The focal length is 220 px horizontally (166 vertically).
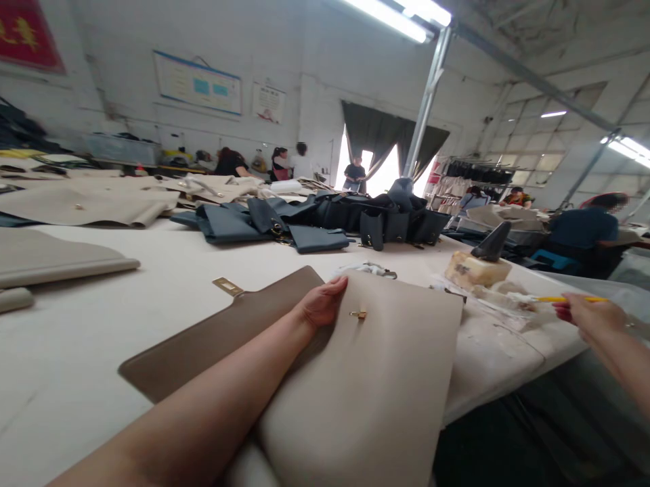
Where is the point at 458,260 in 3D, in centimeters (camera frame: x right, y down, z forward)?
(36.7, 6.2, 53.4)

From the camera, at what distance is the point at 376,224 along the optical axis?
0.732 metres

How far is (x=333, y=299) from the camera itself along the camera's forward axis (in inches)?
14.42

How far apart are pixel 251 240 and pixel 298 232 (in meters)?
0.158

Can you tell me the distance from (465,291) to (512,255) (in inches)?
30.70

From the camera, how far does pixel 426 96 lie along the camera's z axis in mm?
1152

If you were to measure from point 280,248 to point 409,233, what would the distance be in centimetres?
53.7

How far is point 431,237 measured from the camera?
2.900 feet

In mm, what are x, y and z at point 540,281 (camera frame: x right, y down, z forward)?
(752, 178, 622)

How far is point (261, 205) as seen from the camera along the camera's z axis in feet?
2.732

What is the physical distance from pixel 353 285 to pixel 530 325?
0.403 metres

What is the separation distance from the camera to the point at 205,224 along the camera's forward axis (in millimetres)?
846

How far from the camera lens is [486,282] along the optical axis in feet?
1.554

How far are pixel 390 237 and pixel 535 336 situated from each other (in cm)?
60.2

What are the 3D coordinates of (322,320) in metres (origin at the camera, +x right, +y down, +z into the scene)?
(-0.001, 0.158, 0.337)

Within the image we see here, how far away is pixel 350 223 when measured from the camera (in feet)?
3.181

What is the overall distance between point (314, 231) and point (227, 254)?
11.20 inches

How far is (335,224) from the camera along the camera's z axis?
0.973 m
